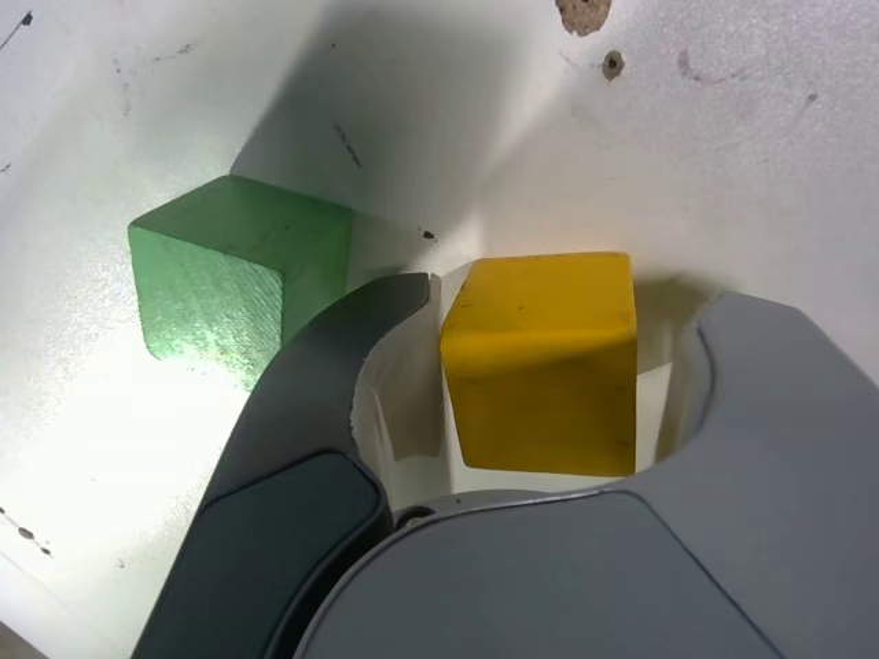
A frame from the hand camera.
Input: If the small green solid cube at 239,261 were nudged slightly rightward in the image, would it get farther sideways from the yellow cube at 539,339?
Output: No.
Input: If the yellow cube at 539,339 were packed so it is in the same image column as the small green solid cube at 239,261, would that mean pushing it right?
Output: No.
